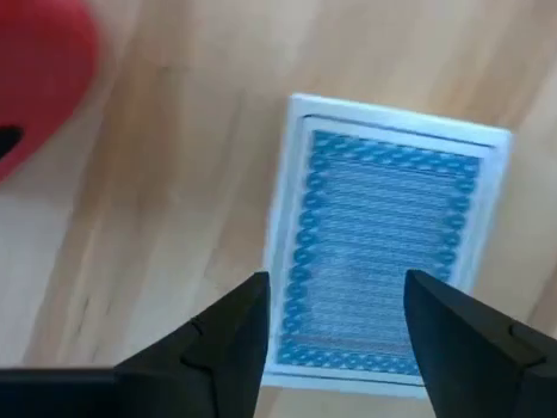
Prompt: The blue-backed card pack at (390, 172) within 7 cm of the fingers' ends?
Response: yes

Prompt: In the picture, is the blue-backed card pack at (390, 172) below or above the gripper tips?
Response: above

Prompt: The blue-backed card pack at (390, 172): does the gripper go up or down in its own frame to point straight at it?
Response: up

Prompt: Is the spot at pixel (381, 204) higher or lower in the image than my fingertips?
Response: higher

